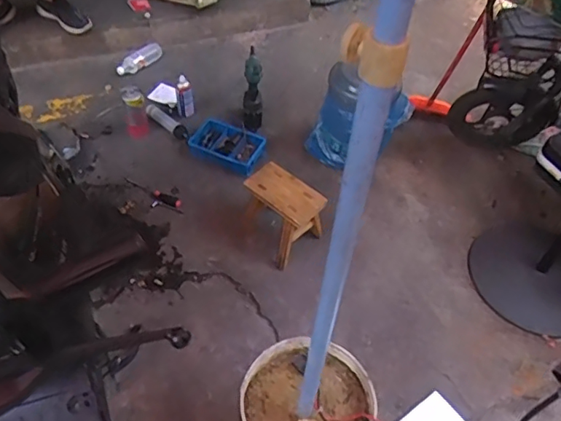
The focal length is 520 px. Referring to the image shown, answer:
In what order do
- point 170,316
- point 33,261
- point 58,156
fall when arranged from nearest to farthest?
1. point 33,261
2. point 170,316
3. point 58,156

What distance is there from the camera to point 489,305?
64.08 inches

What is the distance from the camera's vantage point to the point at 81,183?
1862 mm

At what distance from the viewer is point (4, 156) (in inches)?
10.81

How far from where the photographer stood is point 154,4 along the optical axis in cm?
232.6

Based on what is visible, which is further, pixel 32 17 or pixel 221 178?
pixel 32 17

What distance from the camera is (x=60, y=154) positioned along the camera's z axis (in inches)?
76.36

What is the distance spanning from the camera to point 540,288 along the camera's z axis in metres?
1.615

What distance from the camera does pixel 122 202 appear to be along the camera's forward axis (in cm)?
179.5

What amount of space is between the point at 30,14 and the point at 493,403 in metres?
2.325

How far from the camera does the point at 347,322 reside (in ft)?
5.110

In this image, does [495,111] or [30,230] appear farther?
[495,111]

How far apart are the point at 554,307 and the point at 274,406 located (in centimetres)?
95.9

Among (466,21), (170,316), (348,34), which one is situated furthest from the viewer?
(466,21)

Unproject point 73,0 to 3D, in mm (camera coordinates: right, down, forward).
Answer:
(-915, -931, 2305)

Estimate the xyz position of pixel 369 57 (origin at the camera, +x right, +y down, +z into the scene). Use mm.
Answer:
(78, -134, 456)

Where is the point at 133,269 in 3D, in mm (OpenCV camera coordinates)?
(-465, 186, 1649)

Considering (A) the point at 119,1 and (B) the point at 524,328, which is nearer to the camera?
(B) the point at 524,328

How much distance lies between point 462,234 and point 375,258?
0.358 meters

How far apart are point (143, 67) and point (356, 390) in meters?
1.679

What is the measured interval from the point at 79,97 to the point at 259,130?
0.775 metres

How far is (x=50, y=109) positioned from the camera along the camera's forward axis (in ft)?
6.968

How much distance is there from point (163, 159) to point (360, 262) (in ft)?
2.786
